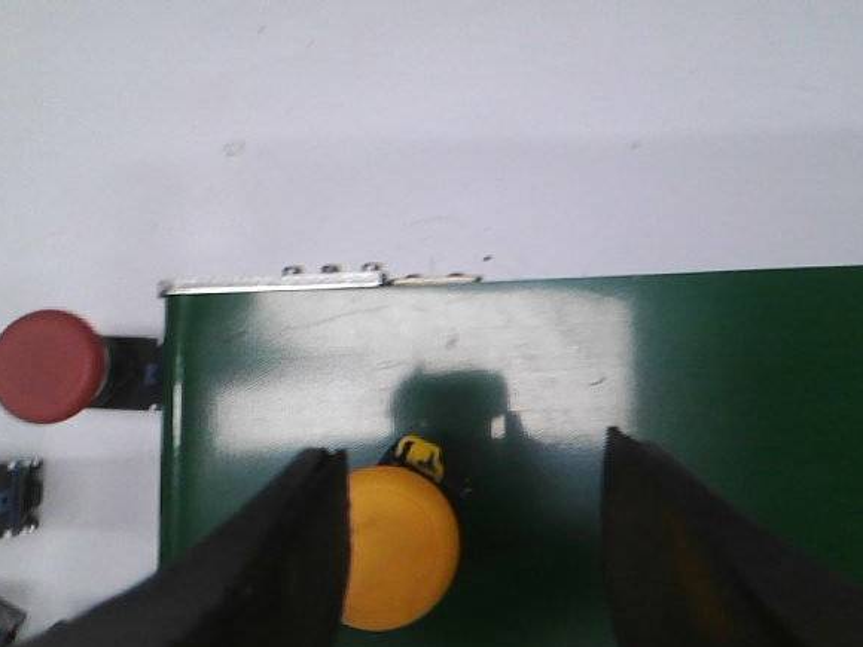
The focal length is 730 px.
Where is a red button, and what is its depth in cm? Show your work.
Location: (49, 353)
Opposite edges: (51, 310), (51, 421)
Size in pixels = 421 − 310 = 111 px
Physical size ≈ 3.7 cm
Depth = focal length × physical size ÷ size in pixels = 730 × 3.7 ÷ 111 = 24.3 cm
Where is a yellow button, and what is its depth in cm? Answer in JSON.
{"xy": [403, 527], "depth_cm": 17.7}
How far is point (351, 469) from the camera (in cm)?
24.6
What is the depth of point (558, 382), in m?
0.250
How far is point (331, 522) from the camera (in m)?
0.107
